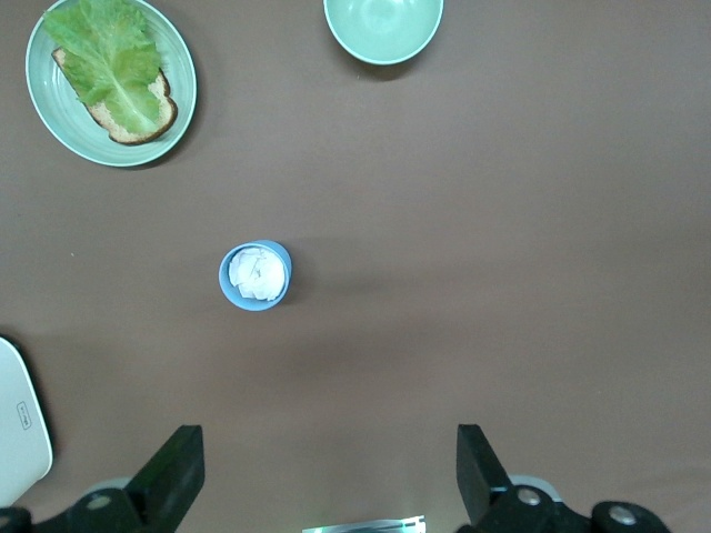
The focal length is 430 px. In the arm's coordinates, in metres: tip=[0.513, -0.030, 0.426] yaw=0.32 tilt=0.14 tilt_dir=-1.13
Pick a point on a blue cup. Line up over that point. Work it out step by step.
Blue cup: at (250, 304)
Where the gripper would land: (345, 244)
Gap right in the image: about -0.111 m
Gap up in the image: about -0.052 m
Image right, in the arm's axes = (cos(yaw), sin(yaw)) = (cos(0.32), sin(0.32)) = (0.949, 0.315)
Image up, in the arm's axes = (-sin(yaw), cos(yaw)) = (-0.315, 0.949)
Move = gap right * image right + gap up * image up = -0.111 * (0.949, 0.315) + (-0.052) * (-0.315, 0.949) = (-0.089, -0.084) m
Target = tip + move = (0.513, -0.030) + (-0.089, -0.084) = (0.424, -0.114) m
Length of the move = sqrt((-0.089)^2 + (-0.084)^2) = 0.122 m
Already lined up (within 0.02 m)? 0.122 >= 0.02, so no
